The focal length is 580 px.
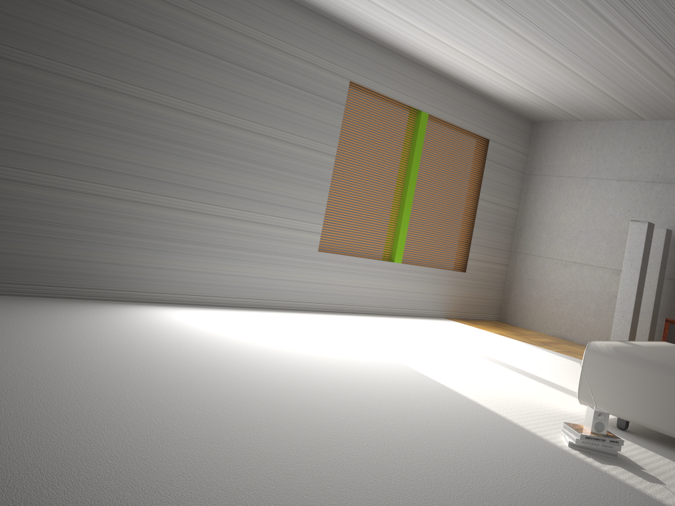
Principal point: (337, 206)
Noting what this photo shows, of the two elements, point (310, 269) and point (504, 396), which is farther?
point (310, 269)

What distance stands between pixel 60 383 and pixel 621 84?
630cm

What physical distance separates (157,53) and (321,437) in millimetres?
3629

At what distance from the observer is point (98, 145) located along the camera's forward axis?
4.75 meters

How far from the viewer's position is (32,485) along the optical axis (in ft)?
6.02

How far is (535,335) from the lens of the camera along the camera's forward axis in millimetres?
8006

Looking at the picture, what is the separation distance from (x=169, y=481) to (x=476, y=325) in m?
6.47

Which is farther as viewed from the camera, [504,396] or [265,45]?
[265,45]

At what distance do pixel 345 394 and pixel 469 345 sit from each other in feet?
9.85

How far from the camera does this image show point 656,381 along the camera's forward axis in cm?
366

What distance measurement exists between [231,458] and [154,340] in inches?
71.3

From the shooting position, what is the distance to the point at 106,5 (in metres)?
4.69

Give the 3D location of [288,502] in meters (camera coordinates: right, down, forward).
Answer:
(-0.17, 1.04, 2.04)

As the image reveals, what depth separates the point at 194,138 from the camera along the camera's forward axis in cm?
531

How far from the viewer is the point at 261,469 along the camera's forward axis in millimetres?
2259

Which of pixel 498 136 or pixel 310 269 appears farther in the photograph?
pixel 498 136

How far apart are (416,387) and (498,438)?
2.82 feet

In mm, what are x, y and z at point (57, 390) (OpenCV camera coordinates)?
(-1292, 848, 2685)

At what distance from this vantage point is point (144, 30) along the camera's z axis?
193 inches

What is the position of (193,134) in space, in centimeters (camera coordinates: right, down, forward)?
(-131, -65, 530)

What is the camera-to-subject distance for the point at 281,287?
20.1 feet

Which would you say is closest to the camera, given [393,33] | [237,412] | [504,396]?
[237,412]

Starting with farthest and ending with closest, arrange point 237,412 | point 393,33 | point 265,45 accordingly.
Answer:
point 393,33, point 265,45, point 237,412
